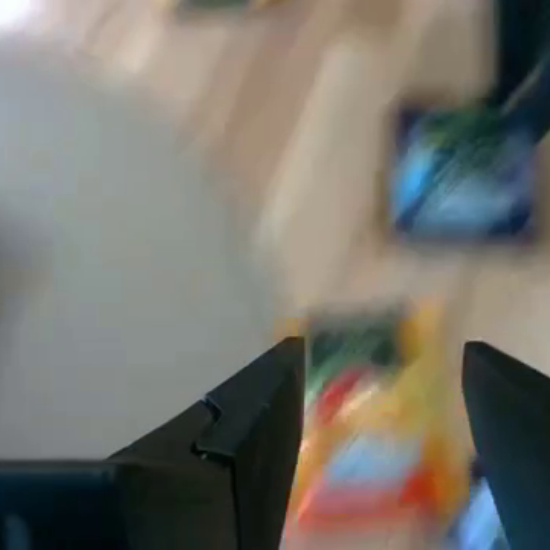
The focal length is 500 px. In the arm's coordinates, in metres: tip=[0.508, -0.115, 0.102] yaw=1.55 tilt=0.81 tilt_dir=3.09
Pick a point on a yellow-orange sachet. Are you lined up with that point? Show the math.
Yellow-orange sachet: at (372, 436)
Going straight down, the gripper lands at: (371, 429)
Gap right in the image ≈ 0.000 m
Gap up in the image ≈ -0.002 m
Image right, in the arm's axes = (cos(yaw), sin(yaw)) = (cos(1.55), sin(1.55)) = (0.021, 1.000)
Image up, in the arm's axes = (-sin(yaw), cos(yaw)) = (-1.000, 0.021)
Move = gap right × image right + gap up × image up = 0.000 × (0.021, 1.000) + (-0.002) × (-1.000, 0.021) = (0.002, 0.000) m
New position = tip + move = (0.508, -0.115) + (0.002, 0.000) = (0.510, -0.115) m
Length of the move = √(0.002² + 0.000²) = 0.002 m
Lined up (within 0.02 m)? 0.002 < 0.02, so yes
